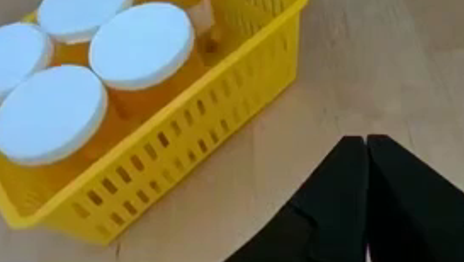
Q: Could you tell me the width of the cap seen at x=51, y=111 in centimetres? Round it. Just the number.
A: 4
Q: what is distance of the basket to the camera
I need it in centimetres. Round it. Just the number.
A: 20
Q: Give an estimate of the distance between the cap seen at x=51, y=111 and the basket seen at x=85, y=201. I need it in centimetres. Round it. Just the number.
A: 4
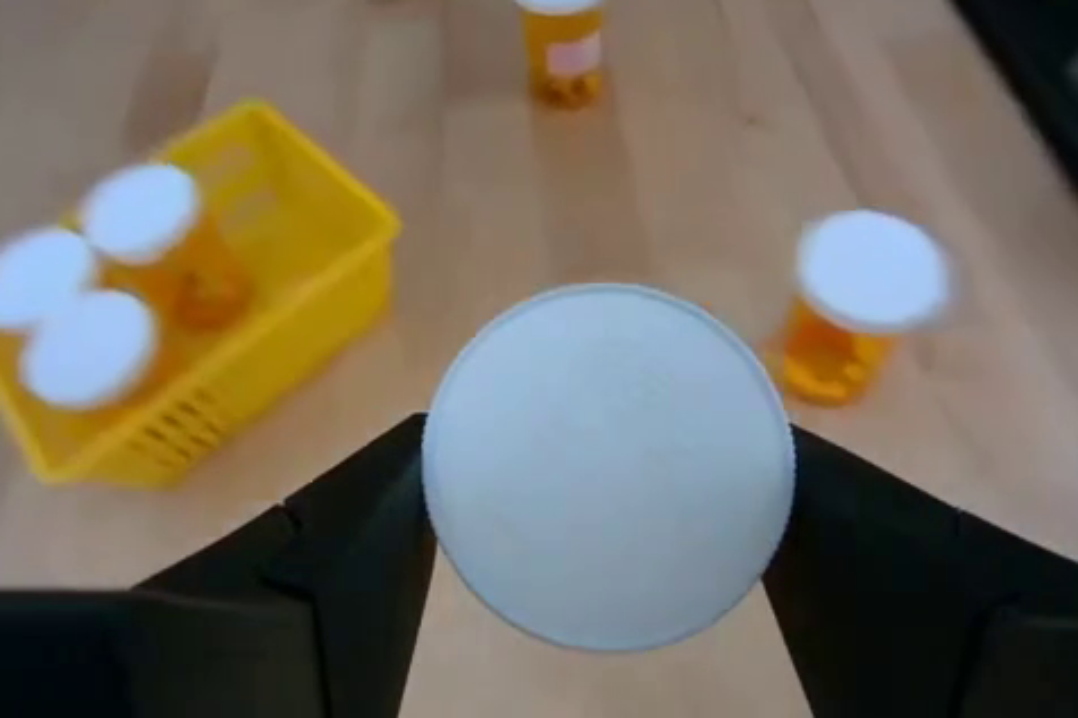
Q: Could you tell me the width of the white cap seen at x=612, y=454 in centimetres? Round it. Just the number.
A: 4
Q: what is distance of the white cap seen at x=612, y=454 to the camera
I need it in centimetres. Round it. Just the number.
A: 8
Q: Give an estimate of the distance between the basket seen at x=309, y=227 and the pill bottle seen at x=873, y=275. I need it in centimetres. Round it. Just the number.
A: 24
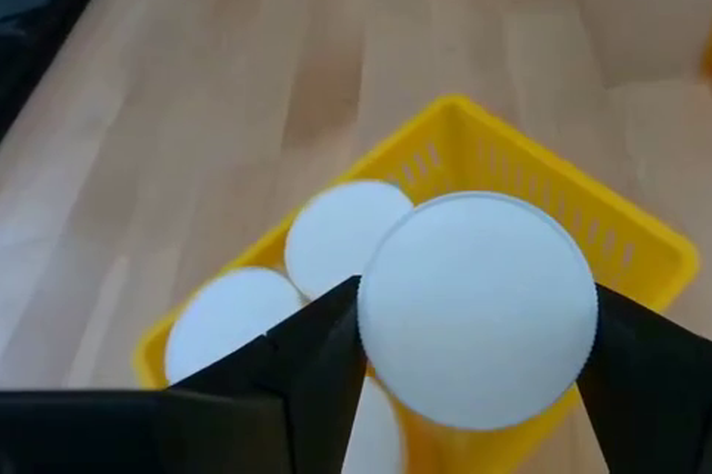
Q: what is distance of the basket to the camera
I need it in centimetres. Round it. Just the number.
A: 20
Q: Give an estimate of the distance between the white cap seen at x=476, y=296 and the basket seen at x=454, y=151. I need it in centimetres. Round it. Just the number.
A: 13
